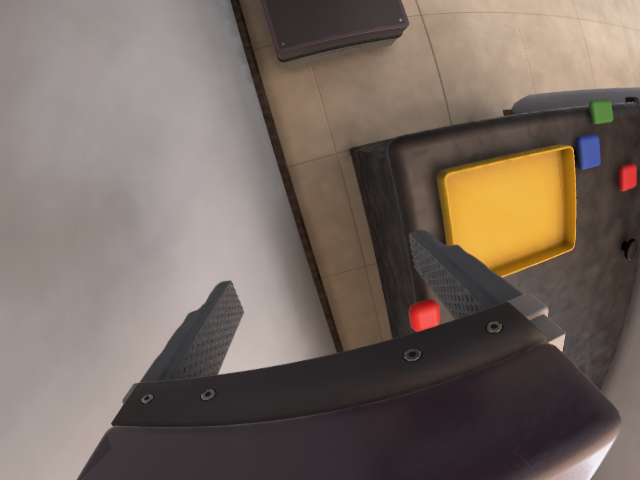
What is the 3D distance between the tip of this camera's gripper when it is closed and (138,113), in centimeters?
20.8

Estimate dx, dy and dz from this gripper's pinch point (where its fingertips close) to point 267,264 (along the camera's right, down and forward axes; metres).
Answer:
(-0.095, 0.022, 0.355)

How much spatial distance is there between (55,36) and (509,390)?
267 millimetres

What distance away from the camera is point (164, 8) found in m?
0.288

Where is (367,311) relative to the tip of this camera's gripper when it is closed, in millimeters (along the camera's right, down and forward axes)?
(199, 281, 1087)

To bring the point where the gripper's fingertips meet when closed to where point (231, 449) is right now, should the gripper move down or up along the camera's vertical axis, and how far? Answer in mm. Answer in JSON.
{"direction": "down", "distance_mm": 19}

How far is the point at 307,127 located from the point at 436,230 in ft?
2.548

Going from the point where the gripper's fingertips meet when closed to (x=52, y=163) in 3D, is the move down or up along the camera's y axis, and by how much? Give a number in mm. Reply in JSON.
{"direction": "up", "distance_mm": 63}

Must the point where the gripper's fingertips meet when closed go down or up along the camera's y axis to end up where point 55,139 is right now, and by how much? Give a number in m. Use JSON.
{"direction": "up", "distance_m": 0.078}

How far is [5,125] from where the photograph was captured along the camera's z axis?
85 mm

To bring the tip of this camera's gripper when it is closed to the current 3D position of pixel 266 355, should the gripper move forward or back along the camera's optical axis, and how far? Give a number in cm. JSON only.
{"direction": "forward", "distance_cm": 21.1}

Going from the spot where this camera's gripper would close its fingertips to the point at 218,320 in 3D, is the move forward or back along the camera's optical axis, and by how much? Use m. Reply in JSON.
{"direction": "back", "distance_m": 0.034}

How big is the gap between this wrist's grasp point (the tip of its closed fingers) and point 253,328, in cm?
23.3

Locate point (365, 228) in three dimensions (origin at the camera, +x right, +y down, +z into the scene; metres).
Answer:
(0.171, -0.043, 1.153)

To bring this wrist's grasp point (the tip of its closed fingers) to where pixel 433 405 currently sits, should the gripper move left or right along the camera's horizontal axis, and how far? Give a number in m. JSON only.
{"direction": "right", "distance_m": 0.019}

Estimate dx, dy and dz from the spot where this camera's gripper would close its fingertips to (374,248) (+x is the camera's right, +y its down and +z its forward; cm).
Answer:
(18.8, 0.8, 88.0)

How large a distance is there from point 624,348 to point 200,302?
93.4cm

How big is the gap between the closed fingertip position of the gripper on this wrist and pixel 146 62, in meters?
0.270

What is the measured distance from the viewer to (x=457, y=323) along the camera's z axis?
6.9 cm

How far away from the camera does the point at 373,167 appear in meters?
0.618
